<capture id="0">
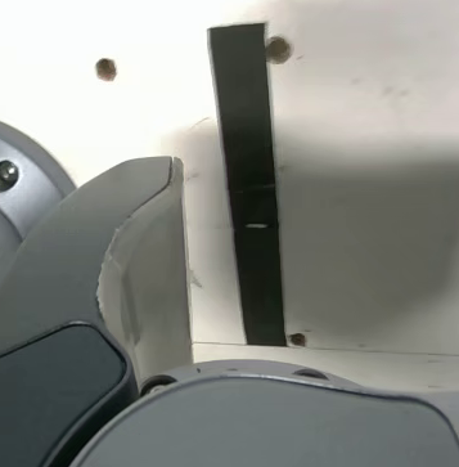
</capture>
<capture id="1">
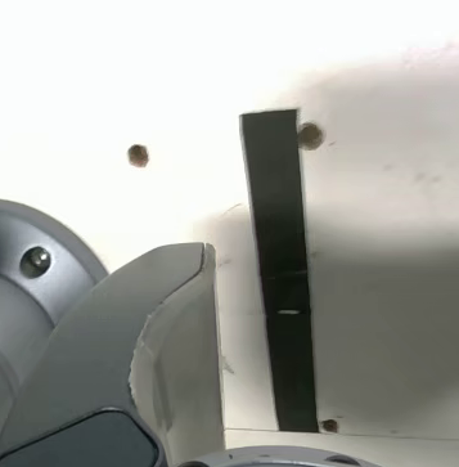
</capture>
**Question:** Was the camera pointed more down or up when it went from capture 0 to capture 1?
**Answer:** Up

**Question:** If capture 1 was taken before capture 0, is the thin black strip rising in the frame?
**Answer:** Yes

